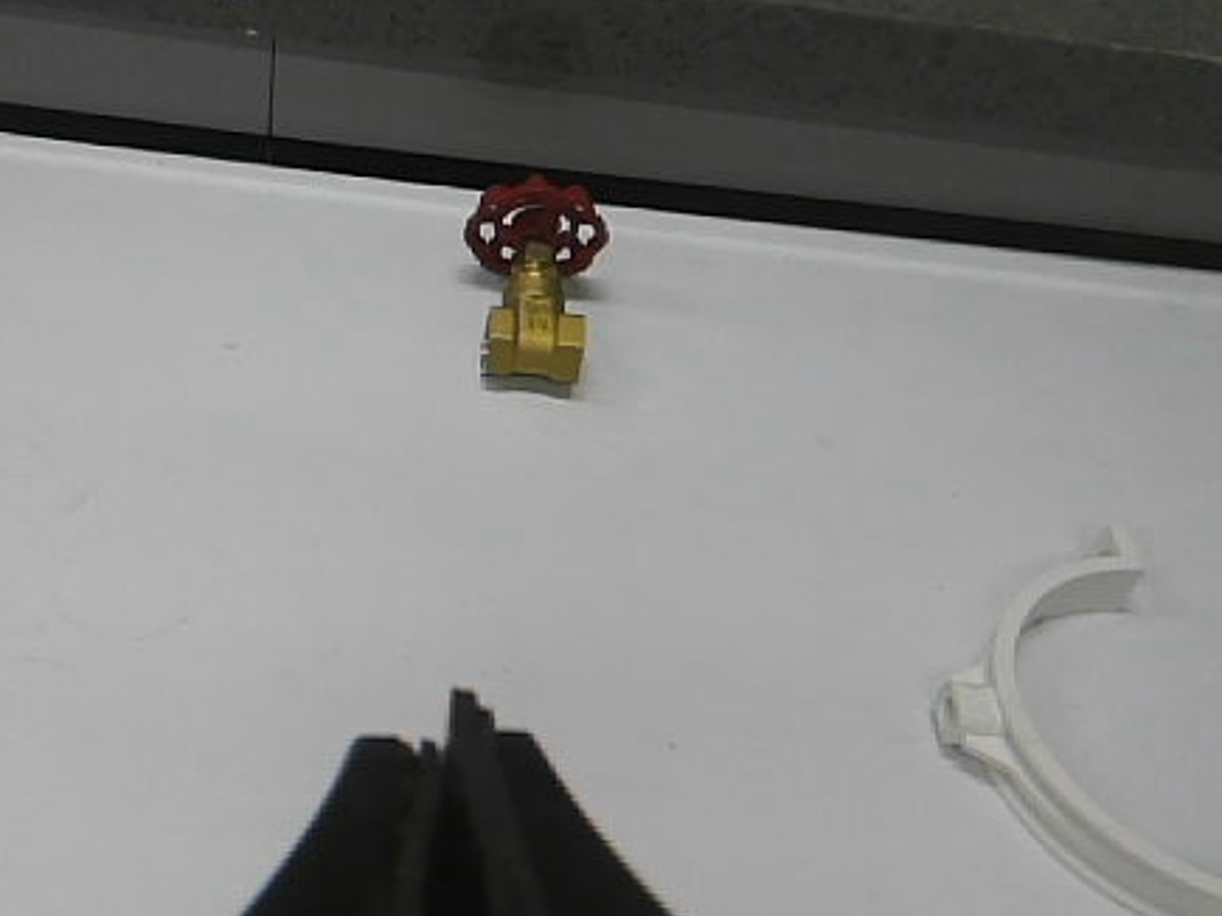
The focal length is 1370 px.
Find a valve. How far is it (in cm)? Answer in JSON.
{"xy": [537, 231], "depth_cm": 50.6}
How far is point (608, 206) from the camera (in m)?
0.573
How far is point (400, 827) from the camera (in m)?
0.106
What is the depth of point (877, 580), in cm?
44.1
